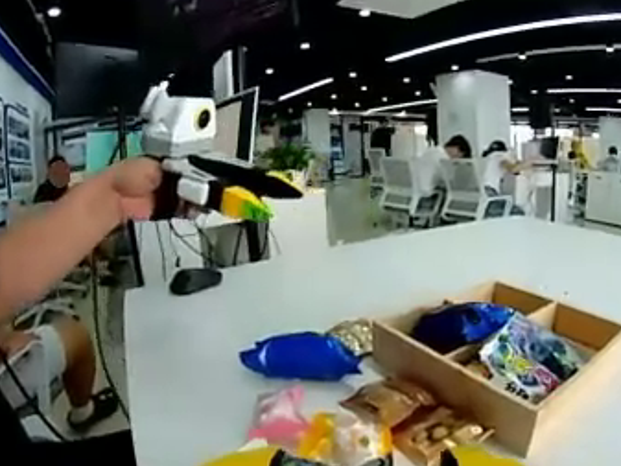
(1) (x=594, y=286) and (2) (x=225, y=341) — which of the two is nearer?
(2) (x=225, y=341)

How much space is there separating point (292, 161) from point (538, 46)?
4.287 metres

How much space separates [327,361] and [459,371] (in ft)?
0.409

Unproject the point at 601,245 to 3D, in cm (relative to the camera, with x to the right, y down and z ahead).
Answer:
(70.8, 1.4, 75.7)

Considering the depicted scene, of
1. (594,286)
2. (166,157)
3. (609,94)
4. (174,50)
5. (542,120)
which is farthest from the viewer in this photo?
(609,94)

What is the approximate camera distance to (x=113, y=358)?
191.0 centimetres

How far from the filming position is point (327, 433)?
0.857 ft

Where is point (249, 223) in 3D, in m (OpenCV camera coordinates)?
(-0.173, -0.027, 1.092)

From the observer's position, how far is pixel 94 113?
1.436m

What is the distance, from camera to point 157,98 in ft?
1.235

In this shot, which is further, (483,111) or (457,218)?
(483,111)

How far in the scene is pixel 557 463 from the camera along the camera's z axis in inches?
7.92

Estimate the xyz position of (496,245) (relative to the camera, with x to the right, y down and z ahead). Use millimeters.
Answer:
(423, 23, 815)

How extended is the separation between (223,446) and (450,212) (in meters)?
3.218

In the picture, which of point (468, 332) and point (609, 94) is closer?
point (468, 332)

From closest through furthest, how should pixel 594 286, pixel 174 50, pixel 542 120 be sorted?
pixel 594 286
pixel 174 50
pixel 542 120

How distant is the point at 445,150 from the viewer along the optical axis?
3.439m

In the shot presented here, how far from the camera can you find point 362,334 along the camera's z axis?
43.1 cm

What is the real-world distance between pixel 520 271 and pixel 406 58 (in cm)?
518.6

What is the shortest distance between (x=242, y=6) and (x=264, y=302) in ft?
2.221

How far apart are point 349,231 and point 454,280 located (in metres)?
3.627

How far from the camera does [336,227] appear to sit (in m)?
4.394

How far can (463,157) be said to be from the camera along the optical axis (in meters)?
3.339
